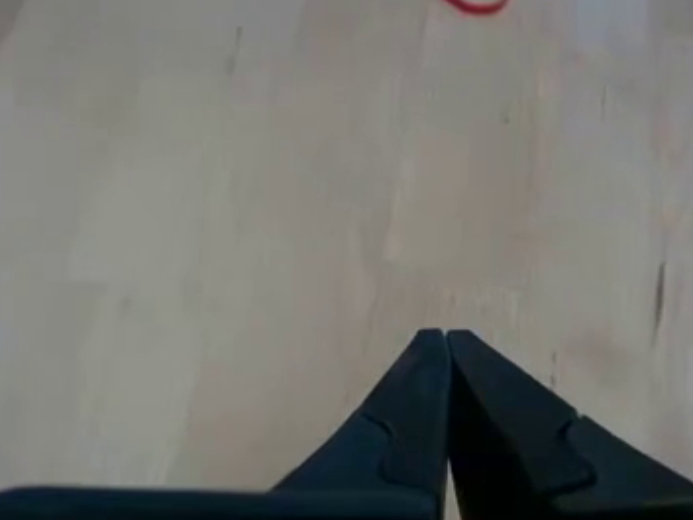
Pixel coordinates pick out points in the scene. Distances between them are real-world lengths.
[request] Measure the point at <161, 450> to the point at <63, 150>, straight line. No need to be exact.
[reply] 0.10 m
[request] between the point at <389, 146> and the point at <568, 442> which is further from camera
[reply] That's the point at <389, 146>.
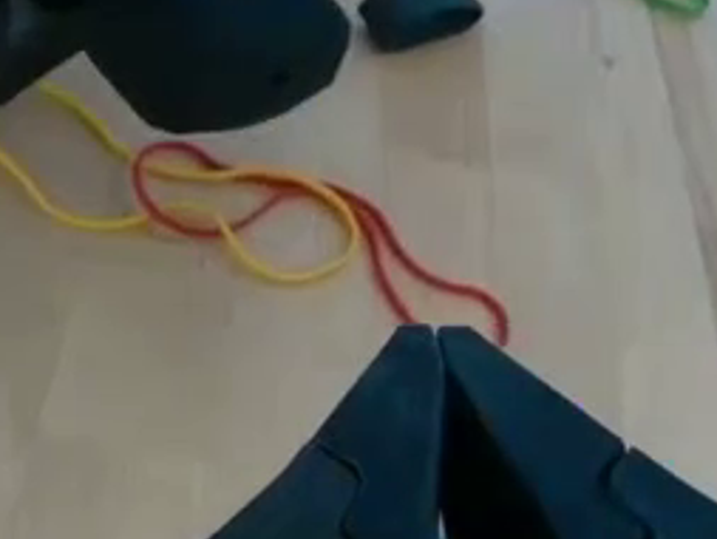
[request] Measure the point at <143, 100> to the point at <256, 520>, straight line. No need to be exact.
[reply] 0.17 m
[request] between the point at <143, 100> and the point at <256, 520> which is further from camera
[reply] That's the point at <143, 100>.
